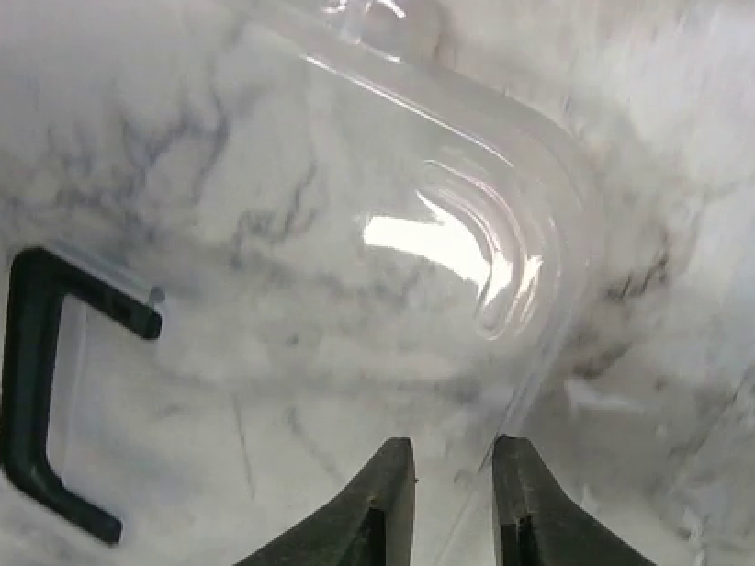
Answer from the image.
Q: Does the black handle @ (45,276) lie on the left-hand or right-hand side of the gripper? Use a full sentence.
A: To grasp the black handle @ (45,276), the jaws have to slide left.
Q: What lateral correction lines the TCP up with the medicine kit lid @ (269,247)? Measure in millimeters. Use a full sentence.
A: Lining my fingers up with the medicine kit lid @ (269,247) takes a sideways move of 44 mm left.
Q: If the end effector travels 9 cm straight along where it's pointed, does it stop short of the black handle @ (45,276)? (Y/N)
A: N
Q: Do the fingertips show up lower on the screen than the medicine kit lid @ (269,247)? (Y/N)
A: Y.
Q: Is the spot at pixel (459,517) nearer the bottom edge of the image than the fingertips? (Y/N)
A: Y.
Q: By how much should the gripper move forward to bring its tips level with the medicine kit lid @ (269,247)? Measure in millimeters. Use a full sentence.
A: The fingertips would draw even with the medicine kit lid @ (269,247) after a forward move of 49 mm.
